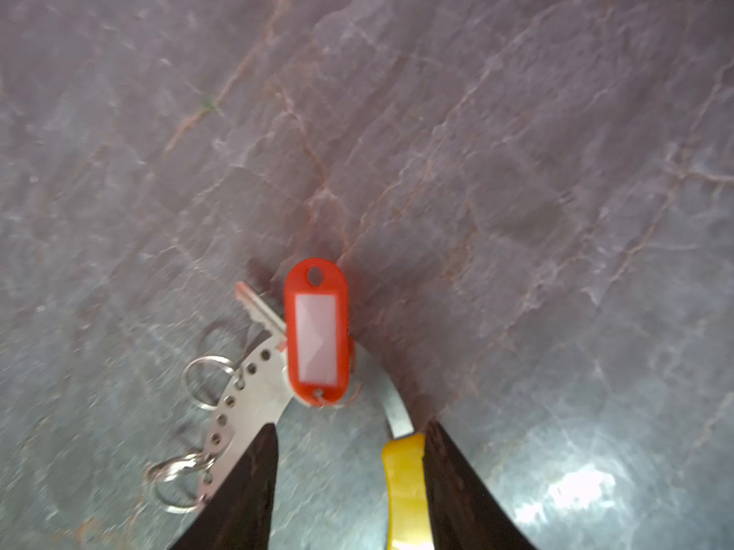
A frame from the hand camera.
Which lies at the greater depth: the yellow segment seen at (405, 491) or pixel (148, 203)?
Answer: pixel (148, 203)
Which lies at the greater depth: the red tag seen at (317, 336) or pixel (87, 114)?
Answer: pixel (87, 114)
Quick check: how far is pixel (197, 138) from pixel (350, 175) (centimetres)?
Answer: 7.2
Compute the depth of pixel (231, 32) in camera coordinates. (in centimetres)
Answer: 12.8
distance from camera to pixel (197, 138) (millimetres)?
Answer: 130
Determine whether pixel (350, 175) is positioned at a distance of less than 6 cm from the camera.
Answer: no
